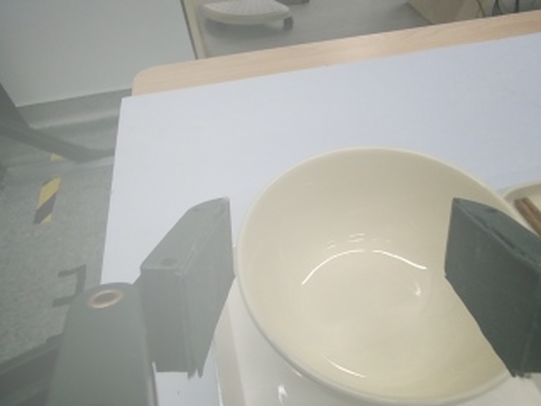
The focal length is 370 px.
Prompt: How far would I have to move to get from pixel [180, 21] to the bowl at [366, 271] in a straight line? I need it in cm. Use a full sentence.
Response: As the crow flies, pixel [180, 21] to the bowl at [366, 271] is 128.6 centimetres.

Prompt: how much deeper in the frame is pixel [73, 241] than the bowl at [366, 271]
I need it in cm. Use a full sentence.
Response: Depth-wise, pixel [73, 241] exceeds the bowl at [366, 271] by 86.4 centimetres.

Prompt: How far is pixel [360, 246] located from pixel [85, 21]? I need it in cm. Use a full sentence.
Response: As the crow flies, pixel [360, 246] to pixel [85, 21] is 132.3 centimetres.

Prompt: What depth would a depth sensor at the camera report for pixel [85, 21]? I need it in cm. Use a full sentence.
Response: Pixel [85, 21] sits 120.3 centimetres from the camera.

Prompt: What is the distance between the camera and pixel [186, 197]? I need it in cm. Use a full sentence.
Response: In camera coordinates, pixel [186, 197] has a depth of 26.8 centimetres.

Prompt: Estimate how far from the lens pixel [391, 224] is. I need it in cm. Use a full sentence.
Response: The z-distance from the camera to pixel [391, 224] is 19.9 centimetres.

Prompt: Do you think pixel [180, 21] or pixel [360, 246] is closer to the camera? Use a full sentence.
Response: Of the two, pixel [180, 21] and pixel [360, 246], the one nearest the camera is pixel [360, 246].

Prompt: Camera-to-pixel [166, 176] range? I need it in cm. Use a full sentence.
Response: From the lens, pixel [166, 176] is about 28.3 centimetres away.

